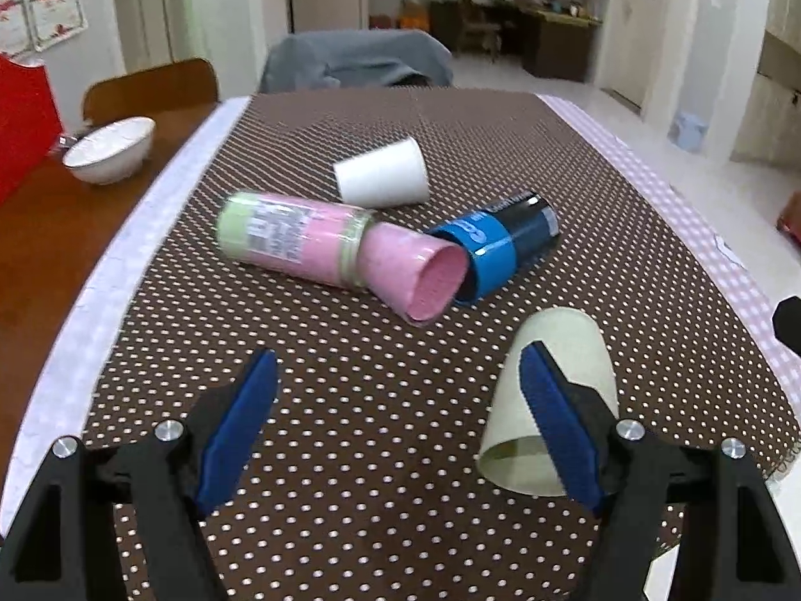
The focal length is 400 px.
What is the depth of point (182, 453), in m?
0.064
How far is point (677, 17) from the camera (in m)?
2.065
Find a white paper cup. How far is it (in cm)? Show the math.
Position in the image: (391, 175)
Edge pixels: (338, 189), (425, 167)
Size in the image = sqrt((425 - 338)**2 + (189 - 167)**2) = 90 px
Actual size ~ 8.8 cm
Depth = focal length * actual size / size in the image = 400 * 8.8 / 90 = 39.1 cm
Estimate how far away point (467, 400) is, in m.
0.250
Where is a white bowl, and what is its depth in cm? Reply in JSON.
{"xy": [113, 164], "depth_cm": 45.7}
